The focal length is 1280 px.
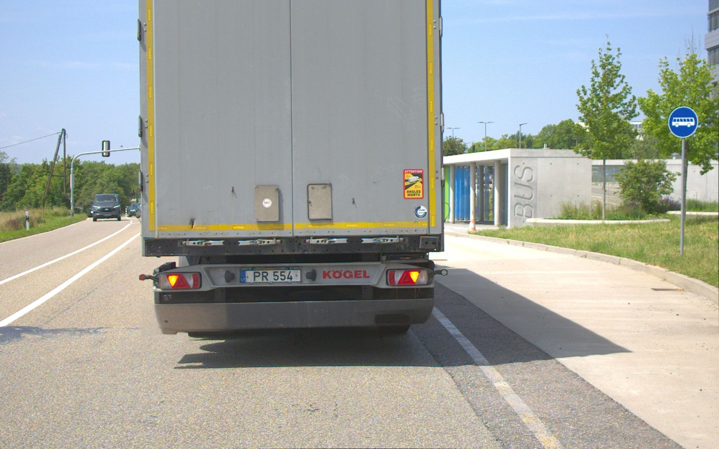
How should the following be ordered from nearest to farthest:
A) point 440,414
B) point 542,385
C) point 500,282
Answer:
point 440,414
point 542,385
point 500,282

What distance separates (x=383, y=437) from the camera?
26.3ft

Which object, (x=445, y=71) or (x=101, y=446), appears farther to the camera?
(x=445, y=71)

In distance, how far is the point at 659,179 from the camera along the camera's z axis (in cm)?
5654

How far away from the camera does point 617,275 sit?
2316cm

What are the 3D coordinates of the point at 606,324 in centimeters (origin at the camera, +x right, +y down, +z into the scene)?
(286, 119, 1472)

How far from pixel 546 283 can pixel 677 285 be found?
2.14 metres

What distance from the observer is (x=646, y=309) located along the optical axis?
16787 mm

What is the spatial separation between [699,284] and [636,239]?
9798mm

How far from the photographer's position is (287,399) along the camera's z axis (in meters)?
9.71

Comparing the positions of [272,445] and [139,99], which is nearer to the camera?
[272,445]

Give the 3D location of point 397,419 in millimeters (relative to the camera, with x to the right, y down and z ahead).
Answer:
(270, 1331, 8626)

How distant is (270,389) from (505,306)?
748 cm

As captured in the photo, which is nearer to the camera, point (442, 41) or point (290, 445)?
point (290, 445)

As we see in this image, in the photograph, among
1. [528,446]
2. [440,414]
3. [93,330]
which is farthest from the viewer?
[93,330]

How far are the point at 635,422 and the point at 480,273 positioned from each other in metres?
15.3

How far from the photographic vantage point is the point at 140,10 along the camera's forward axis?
10361 mm

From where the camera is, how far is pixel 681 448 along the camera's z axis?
770 cm

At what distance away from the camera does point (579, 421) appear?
28.1 ft

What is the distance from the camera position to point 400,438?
26.2ft

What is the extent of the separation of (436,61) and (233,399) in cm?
308

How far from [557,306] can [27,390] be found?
343 inches

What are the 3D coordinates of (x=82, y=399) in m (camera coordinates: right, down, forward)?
(-2.13, 1.39, 9.97)
